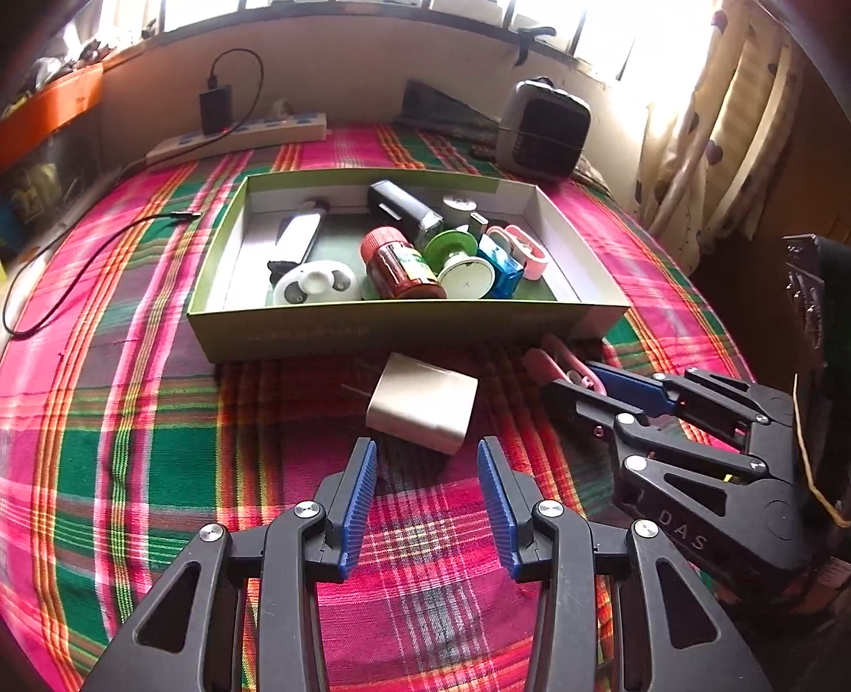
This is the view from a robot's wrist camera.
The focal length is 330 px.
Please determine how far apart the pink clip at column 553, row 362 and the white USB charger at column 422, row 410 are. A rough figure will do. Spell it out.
seven centimetres
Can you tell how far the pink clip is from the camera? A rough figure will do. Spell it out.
sixteen centimetres
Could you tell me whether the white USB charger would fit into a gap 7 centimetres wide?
yes
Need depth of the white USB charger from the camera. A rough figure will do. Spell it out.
thirteen centimetres
